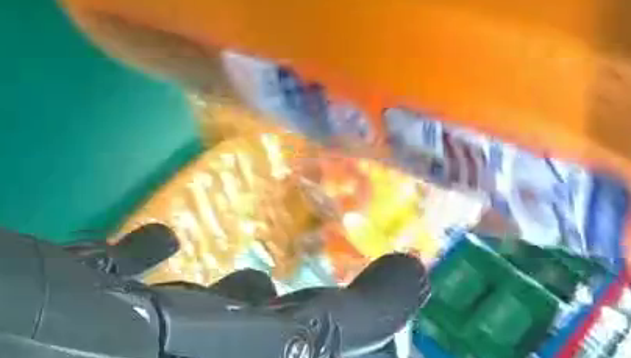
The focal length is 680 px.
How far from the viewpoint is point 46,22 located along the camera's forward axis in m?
0.280

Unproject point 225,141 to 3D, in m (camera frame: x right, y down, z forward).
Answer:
(-0.056, -0.024, 0.414)

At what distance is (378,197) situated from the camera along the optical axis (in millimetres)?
501

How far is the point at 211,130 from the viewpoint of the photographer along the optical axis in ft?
1.326

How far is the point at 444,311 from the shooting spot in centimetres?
234.9

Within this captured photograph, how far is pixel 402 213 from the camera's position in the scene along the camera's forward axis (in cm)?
53.7

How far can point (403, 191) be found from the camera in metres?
0.522

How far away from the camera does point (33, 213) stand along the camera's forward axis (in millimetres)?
333

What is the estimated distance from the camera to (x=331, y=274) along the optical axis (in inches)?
21.74

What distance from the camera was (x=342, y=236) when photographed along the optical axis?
1.719 feet
